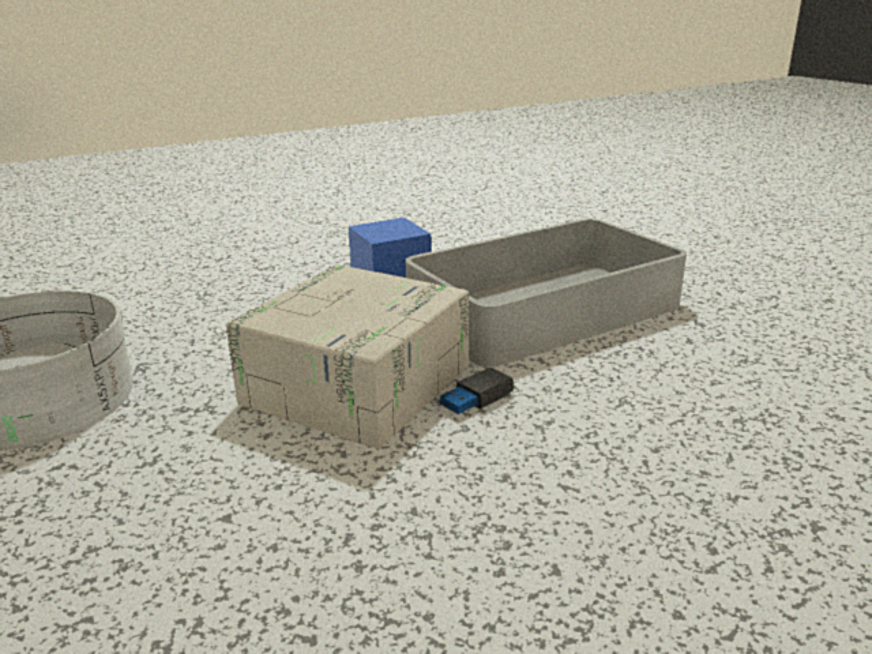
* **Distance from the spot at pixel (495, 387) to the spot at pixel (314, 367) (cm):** 8.1 cm
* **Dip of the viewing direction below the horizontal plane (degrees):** 25°
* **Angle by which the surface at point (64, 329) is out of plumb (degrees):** 1°
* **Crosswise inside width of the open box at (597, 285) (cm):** 7.5 cm
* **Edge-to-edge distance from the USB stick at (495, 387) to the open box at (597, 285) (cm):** 1.4 cm
